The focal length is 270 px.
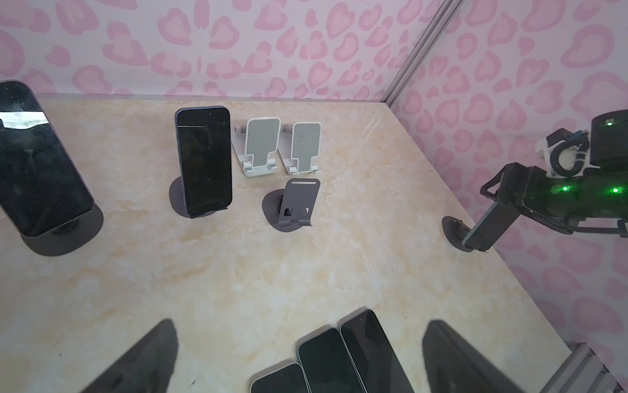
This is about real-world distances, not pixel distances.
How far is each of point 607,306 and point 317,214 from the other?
0.608 meters

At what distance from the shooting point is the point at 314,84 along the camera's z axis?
71.4 centimetres

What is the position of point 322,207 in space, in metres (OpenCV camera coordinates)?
(0.016, 0.021, 0.528)

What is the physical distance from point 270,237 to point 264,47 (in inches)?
15.42

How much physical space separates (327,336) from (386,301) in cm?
13.3

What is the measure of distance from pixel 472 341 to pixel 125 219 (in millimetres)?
604

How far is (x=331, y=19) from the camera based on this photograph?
0.588m

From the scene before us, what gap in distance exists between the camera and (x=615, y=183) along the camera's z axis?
355mm

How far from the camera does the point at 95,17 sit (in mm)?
400

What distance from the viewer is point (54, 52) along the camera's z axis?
40.8 centimetres

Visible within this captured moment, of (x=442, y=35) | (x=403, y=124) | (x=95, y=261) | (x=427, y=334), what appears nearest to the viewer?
(x=427, y=334)

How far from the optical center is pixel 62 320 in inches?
11.56

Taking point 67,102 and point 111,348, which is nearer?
point 111,348

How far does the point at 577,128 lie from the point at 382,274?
48.8cm

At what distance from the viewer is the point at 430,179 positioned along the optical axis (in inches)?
28.34

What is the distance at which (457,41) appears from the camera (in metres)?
0.704

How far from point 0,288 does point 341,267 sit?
1.455ft

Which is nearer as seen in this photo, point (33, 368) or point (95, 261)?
point (33, 368)

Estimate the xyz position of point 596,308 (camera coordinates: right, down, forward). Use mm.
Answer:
(577, 213, 588)

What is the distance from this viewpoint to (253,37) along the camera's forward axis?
54.2cm

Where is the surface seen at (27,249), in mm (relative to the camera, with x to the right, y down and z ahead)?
(-356, 62, 313)

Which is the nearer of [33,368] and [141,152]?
[33,368]

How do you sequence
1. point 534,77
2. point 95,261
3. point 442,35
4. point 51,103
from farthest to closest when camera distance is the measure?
point 442,35 > point 534,77 > point 51,103 > point 95,261
